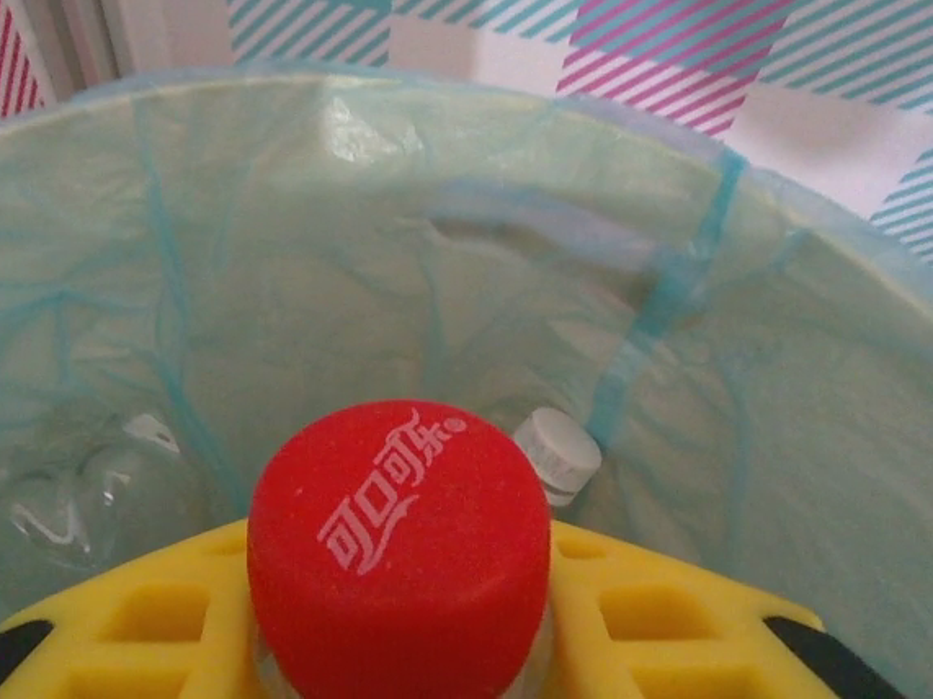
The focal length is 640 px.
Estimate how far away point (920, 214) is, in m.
0.324
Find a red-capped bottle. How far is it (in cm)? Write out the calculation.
Position in the image: (397, 543)
Endpoints: (249, 549), (548, 549)
Apparent size = 548 − 249 = 299 px
Actual size ≈ 2.8 cm
Depth = focal length × actual size ÷ apparent size = 640 × 2.8 ÷ 299 = 6.0 cm
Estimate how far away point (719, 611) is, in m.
0.063
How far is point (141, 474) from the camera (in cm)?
20.0
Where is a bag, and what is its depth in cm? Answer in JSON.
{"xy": [379, 242], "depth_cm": 20.8}
